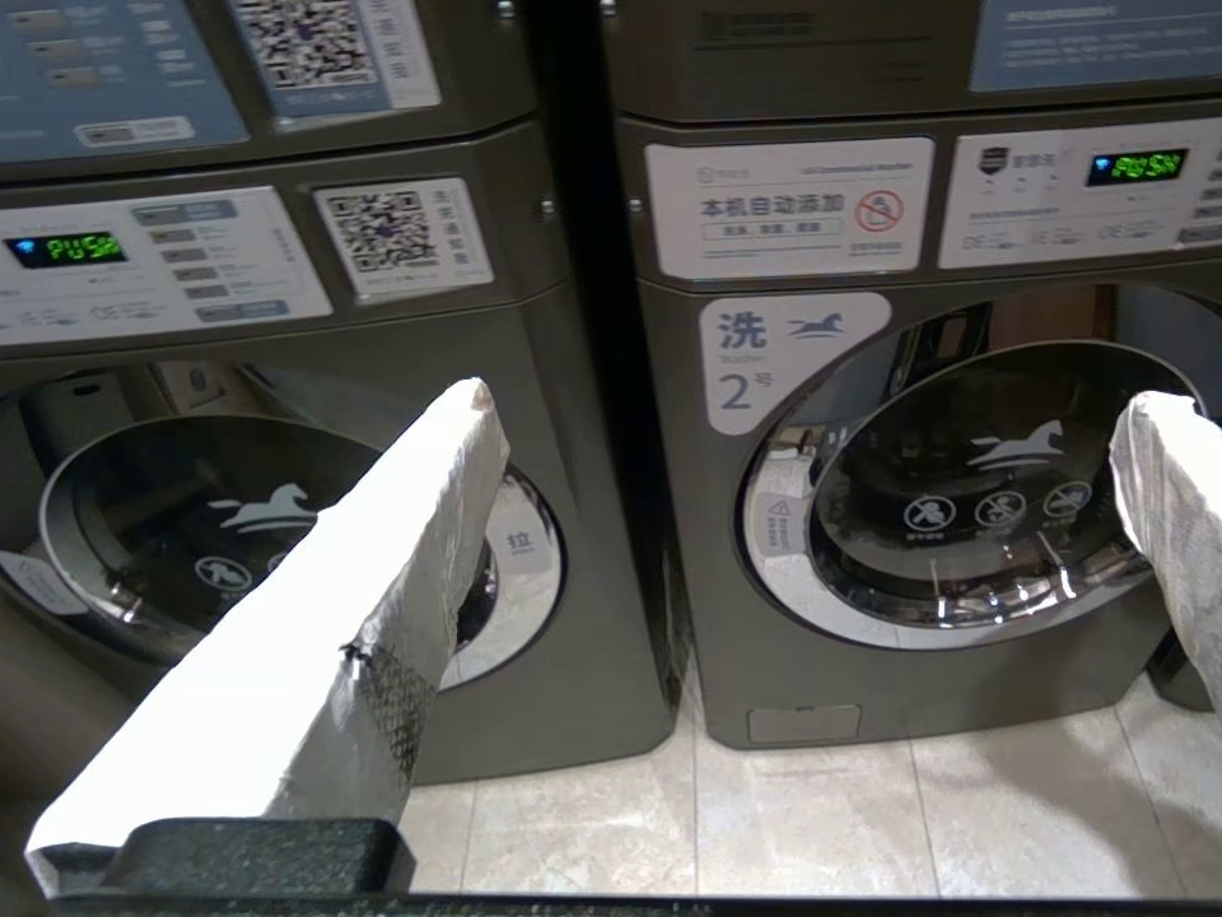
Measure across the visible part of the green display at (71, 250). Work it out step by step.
Real span ≈ 7.3 cm
Endpoints: (12, 254), (120, 247)
Span in pixels = √((120 − 12)² + (254 − 247)²) = 108 px
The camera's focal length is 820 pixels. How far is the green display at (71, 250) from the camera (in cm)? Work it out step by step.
Depth = focal length × real span ÷ span in pixels = 820 × 7.3 ÷ 108 = 55.4 cm
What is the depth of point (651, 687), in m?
1.16
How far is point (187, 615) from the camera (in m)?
0.93
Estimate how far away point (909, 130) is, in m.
0.55
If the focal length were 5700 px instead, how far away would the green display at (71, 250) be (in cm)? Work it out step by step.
Depth = focal length × real span ÷ span in pixels = 5700 × 7.3 ÷ 108 = 385.3 cm
